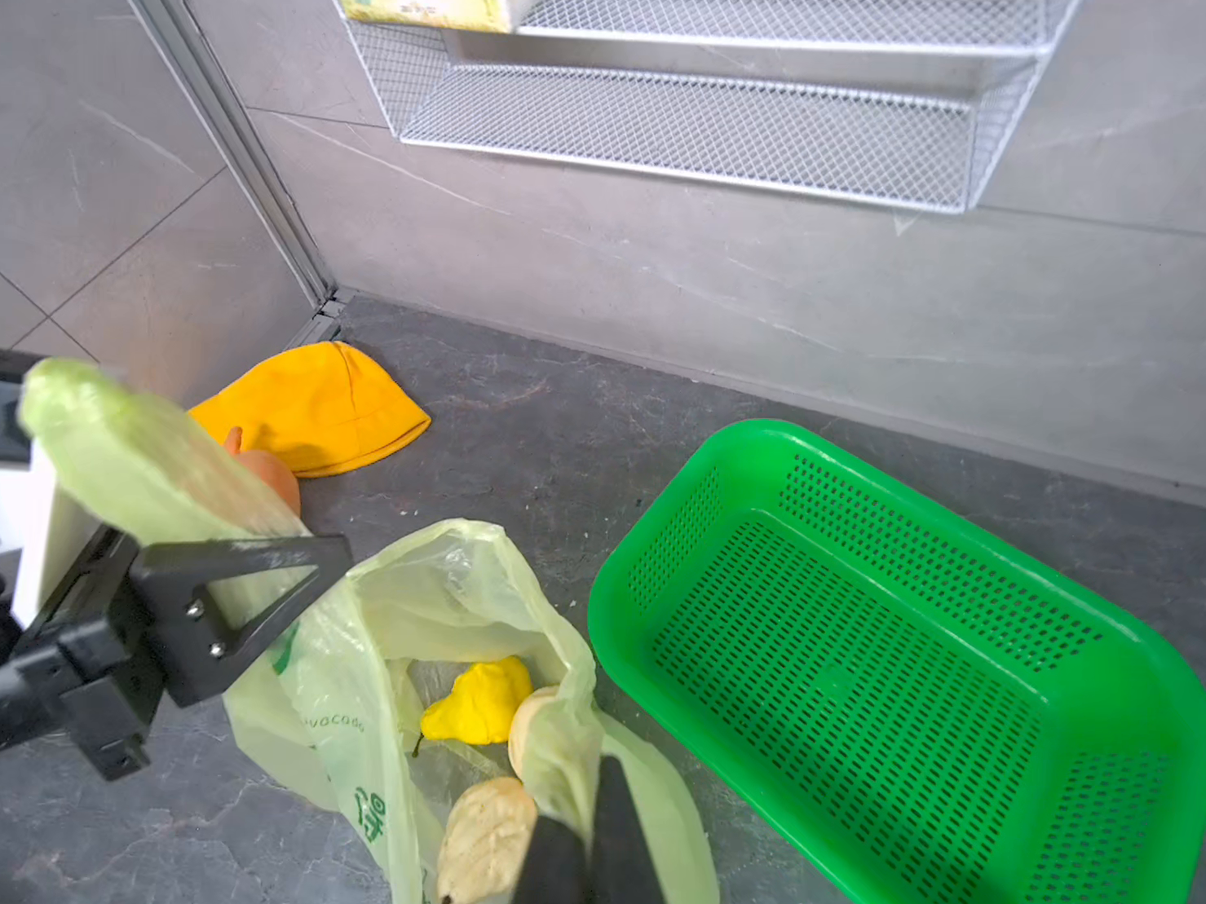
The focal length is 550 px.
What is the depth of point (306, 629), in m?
0.270
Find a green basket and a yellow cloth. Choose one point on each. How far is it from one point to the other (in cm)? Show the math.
Green basket: pixel (970, 736), depth ≈ 44.0 cm
Yellow cloth: pixel (318, 407), depth ≈ 65.1 cm
Gap in the image plane ≈ 68.7 cm
Depth gap = 65.1 − 44.0 = 21.1 cm
Total distance = √(gap in the image plane² + depth gap²) = √(68.7² + 21.1²) = 71.9 cm
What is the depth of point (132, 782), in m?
0.477
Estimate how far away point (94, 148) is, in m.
0.547
